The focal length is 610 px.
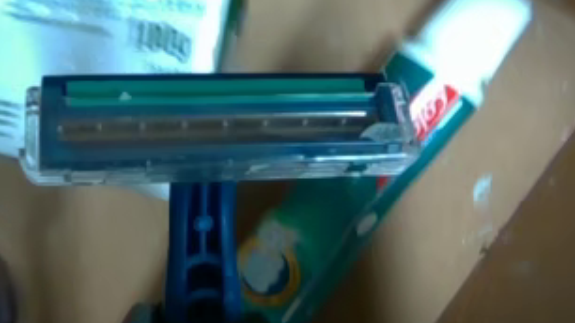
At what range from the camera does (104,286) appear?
6.08 inches

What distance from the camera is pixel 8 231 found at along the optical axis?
0.481 ft

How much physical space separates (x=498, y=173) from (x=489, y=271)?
25 mm

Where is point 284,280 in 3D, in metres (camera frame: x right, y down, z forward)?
(-0.001, 0.026, 0.139)

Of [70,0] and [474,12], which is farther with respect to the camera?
[474,12]

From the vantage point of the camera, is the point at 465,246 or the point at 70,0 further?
the point at 465,246

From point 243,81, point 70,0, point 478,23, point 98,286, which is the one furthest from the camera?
point 98,286

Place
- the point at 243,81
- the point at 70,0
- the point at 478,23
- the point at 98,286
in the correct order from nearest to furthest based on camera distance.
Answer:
1. the point at 243,81
2. the point at 70,0
3. the point at 478,23
4. the point at 98,286

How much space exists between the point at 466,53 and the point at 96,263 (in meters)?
0.100

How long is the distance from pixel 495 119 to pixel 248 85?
95 millimetres

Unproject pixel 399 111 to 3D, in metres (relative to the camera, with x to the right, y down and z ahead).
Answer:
(0.014, -0.007, 0.082)

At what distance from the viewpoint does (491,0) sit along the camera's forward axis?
0.131 m

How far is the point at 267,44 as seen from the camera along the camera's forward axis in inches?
5.60

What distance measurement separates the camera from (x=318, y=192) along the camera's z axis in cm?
13.7

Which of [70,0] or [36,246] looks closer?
[70,0]

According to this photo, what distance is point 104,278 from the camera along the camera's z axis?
0.154 m

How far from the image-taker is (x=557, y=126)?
0.159 metres

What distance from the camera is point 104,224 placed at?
149mm

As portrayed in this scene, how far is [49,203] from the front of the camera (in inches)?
5.75

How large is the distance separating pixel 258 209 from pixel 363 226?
0.077ft

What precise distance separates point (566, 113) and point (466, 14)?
0.147ft

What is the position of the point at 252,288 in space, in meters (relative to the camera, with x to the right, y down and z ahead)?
(-0.008, 0.028, 0.139)

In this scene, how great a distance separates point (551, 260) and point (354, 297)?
4.7 cm
